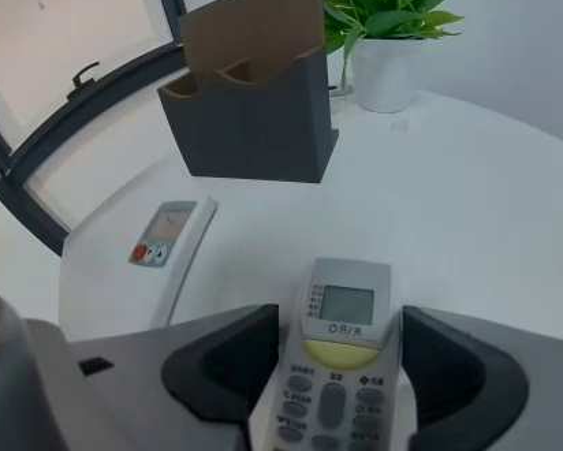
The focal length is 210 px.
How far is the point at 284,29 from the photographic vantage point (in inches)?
5.41

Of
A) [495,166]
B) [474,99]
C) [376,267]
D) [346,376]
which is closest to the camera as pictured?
[346,376]

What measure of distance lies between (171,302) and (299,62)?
0.18 metres

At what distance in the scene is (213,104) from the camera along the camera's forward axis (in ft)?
0.55

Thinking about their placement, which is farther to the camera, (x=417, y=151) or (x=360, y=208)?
(x=417, y=151)

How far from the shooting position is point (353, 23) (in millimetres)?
157

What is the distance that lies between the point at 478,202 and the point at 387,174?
83 millimetres

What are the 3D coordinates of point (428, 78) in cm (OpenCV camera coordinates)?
(29.1, -31.3, 30.1)

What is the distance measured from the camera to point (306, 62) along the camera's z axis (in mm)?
117

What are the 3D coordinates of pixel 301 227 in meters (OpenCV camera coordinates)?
(0.014, 0.002, 0.153)

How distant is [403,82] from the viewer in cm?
19.8

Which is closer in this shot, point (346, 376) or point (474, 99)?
point (346, 376)

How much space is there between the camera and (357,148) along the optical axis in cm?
19.7

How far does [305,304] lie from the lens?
0.304ft

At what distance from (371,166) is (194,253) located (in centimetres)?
16.9

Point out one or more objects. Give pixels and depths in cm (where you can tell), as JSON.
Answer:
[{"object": "white table", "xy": [511, 215], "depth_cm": 10.0}, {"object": "remote control", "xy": [334, 407]}]

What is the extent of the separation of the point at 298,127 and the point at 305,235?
0.08m

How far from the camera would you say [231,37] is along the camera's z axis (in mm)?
159
